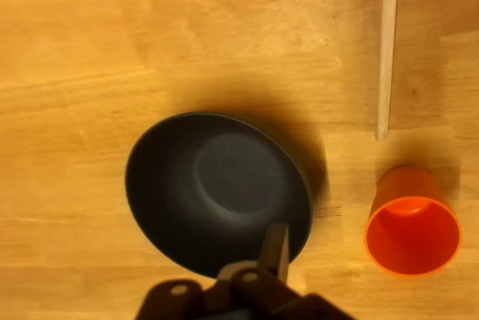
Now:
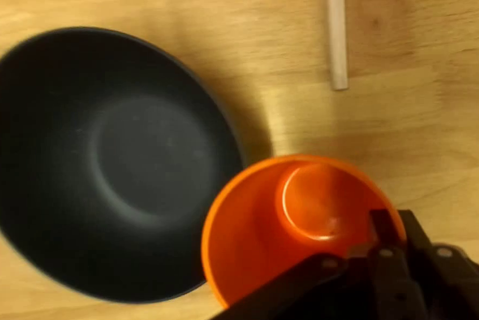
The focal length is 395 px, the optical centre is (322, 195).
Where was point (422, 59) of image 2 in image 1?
[447, 120]
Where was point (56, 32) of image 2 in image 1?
[190, 113]
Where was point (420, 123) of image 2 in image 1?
[441, 165]
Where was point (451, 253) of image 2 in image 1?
on the gripper
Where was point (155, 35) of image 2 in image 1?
[245, 90]
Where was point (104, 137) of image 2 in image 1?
[204, 158]
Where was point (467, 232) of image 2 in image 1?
[468, 242]
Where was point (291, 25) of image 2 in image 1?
[349, 89]
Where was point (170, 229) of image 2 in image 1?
[248, 223]
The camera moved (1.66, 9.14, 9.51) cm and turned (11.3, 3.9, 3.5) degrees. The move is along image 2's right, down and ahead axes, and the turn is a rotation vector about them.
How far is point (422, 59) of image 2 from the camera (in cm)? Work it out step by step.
In image 1: (447, 120)
Lens distortion: small
Without the rotation = (447, 120) rotated by (-11.3, -3.9, -3.5) degrees = (414, 193)
Shift in y = 193 - 59 = 134 px
Pixels from centre = 193 - 195 = -2 px
Depth = (focal length * move down - pixels from centre * move ahead) / shift = (395 * 9.14 - (-2) * 9.51) / 134 = (3610.3 - (-19.02)) / 134 = 3629.32 / 134 = 27.1 cm
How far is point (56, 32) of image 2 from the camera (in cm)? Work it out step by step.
In image 1: (190, 113)
Lens distortion: small
Without the rotation = (190, 113) rotated by (-11.3, -3.9, -3.5) degrees = (160, 200)
Shift in y = 200 - 32 = 168 px
Pixels from centre = 200 - 195 = 5 px
Depth = (focal length * move down - pixels from centre * move ahead) / shift = (395 * 9.14 - 5 * 9.51) / 168 = (3610.3 - 47.55) / 168 = 3562.75 / 168 = 21.2 cm
